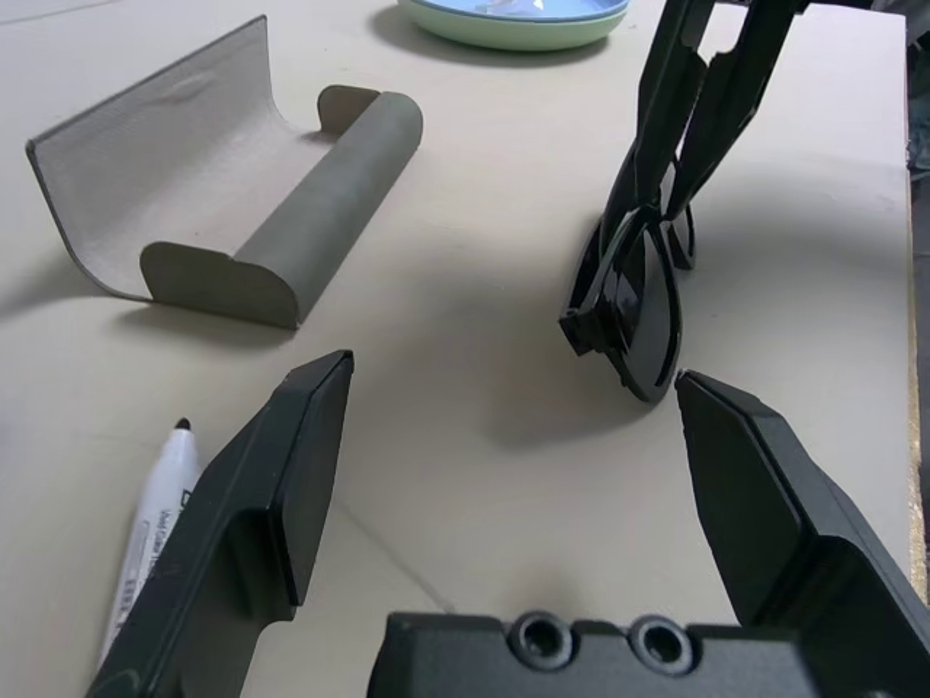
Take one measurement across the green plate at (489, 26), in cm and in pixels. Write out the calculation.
Real span: about 14.8 cm
Edge pixels: (420, 26), (615, 26)
Span in the image = 615 - 420 = 195 px
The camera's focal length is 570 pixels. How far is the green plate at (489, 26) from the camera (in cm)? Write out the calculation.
Distance from the camera = focal length * real span / span in the image = 570 * 14.8 / 195 = 43.3 cm
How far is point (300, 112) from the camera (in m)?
0.328
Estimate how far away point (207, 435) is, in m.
0.169
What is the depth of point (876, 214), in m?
0.285
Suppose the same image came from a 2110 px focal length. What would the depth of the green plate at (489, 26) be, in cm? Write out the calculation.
Distance from the camera = focal length * real span / span in the image = 2110 * 14.8 / 195 = 160.1 cm
